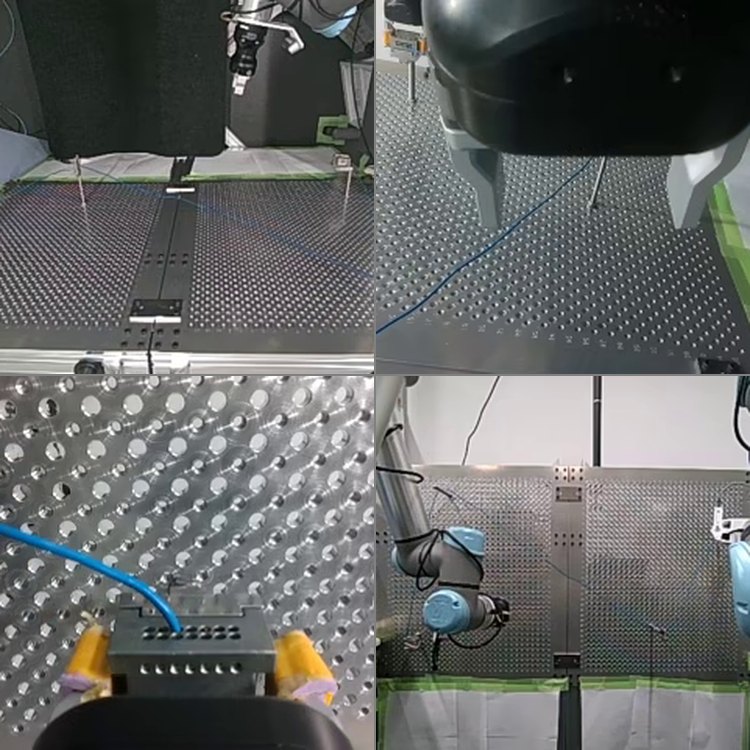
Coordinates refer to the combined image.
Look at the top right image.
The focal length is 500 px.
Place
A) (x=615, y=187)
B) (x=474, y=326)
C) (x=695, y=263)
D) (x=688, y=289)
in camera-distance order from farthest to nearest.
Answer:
(x=615, y=187)
(x=695, y=263)
(x=688, y=289)
(x=474, y=326)

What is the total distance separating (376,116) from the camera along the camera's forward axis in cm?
87.4

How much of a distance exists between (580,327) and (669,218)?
28.0 centimetres

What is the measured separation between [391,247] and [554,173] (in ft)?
1.003

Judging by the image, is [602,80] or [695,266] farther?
[695,266]

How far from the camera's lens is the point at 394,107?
914 mm

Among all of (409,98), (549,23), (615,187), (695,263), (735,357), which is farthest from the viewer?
(409,98)

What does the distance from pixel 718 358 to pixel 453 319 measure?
1.014 ft

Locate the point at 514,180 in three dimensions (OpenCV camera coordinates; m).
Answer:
(-0.079, -0.010, 0.795)

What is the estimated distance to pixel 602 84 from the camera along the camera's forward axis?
0.289ft

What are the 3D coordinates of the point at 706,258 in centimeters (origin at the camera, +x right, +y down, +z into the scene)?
(20.9, 10.5, 72.7)

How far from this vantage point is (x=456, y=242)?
2.155ft

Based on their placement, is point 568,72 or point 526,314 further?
point 526,314

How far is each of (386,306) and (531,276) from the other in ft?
0.586

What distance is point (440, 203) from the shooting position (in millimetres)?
715

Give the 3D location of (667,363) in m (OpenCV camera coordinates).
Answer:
(0.118, 0.200, 0.562)

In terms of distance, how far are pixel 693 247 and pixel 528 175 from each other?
28.3cm

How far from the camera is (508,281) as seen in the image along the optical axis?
61.7 centimetres

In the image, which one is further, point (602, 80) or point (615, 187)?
point (615, 187)

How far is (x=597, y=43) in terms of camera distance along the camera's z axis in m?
0.082

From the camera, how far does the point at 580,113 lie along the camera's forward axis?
0.304ft

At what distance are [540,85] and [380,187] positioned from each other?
685mm

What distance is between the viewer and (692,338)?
23.59 inches
